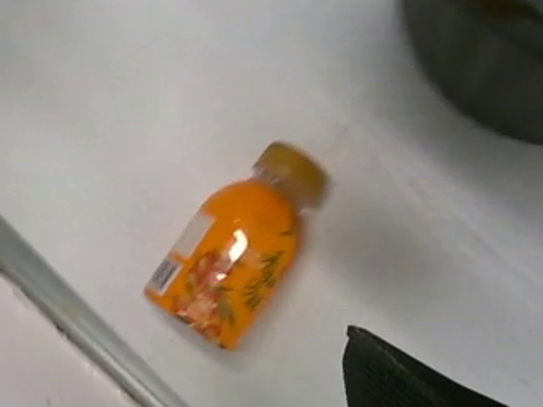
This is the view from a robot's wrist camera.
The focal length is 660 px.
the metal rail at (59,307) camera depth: 17 inches.
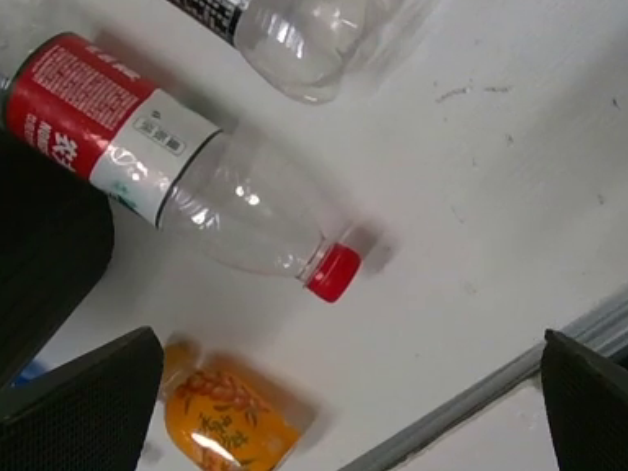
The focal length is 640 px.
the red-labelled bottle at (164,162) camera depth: 13 inches.
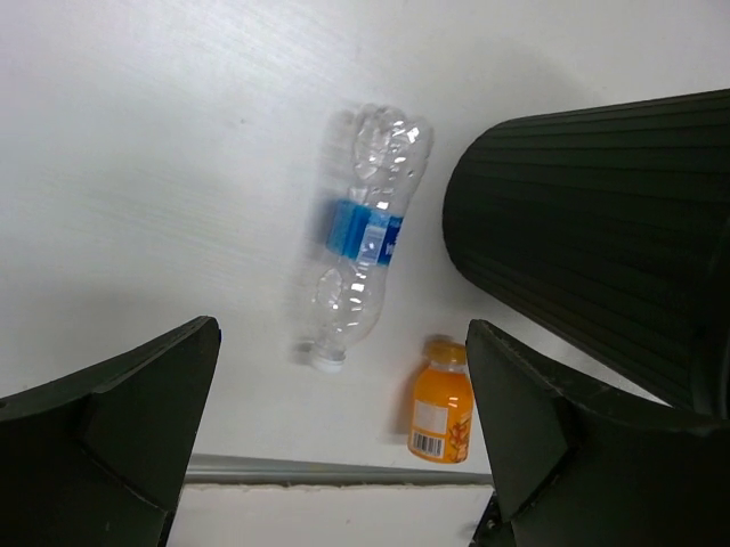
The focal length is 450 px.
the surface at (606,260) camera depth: 11 inches.
